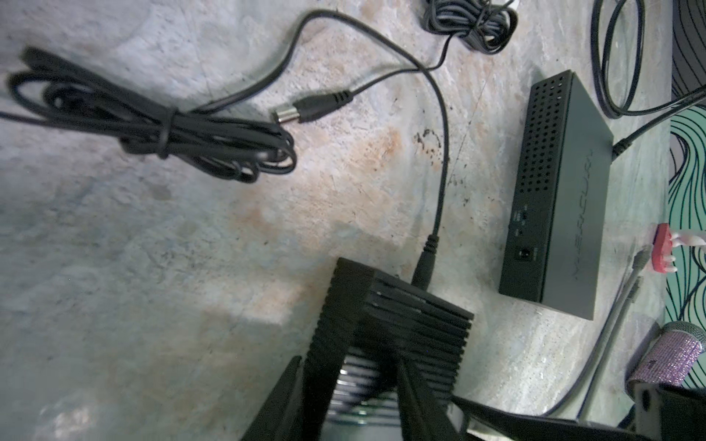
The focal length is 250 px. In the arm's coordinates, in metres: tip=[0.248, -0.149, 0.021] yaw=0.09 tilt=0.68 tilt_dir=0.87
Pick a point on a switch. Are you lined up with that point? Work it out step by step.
Switch: at (405, 320)
Where the gripper would land if it went straight down: (345, 370)
Offset right in the image: about 0.021 m
Offset up in the image: about 0.017 m
Image right, in the arm's axes = (cos(yaw), sin(yaw)) = (cos(0.09), sin(0.09)) = (0.996, 0.090)
Image up, in the arm's axes = (-sin(yaw), cos(yaw)) = (-0.090, 0.996)
Move = offset right * image right + offset up * image up = 0.021 * (0.996, 0.090) + 0.017 * (-0.090, 0.996) = (0.019, 0.019) m
New position = tip + move = (0.248, -0.149) + (0.019, 0.019) = (0.267, -0.130) m
Distance to move = sqrt(0.019^2 + 0.019^2) = 0.027 m
Lined up (within 0.02 m)? 0.027 >= 0.02, so no
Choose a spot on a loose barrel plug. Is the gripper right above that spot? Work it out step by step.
Loose barrel plug: at (309, 109)
Where the gripper would land if it went straight down: (345, 370)
Offset right in the image: about -0.010 m
Offset up in the image: about 0.094 m
Image right, in the arm's axes = (cos(yaw), sin(yaw)) = (cos(0.09), sin(0.09)) = (0.996, 0.090)
Image up, in the arm's axes = (-sin(yaw), cos(yaw)) = (-0.090, 0.996)
Move = offset right * image right + offset up * image up = -0.010 * (0.996, 0.090) + 0.094 * (-0.090, 0.996) = (-0.018, 0.093) m
New position = tip + move = (0.248, -0.149) + (-0.018, 0.093) = (0.230, -0.056) m
Distance to move = sqrt((-0.018)^2 + 0.093^2) = 0.095 m
Lined up (within 0.02 m)? 0.095 >= 0.02, so no
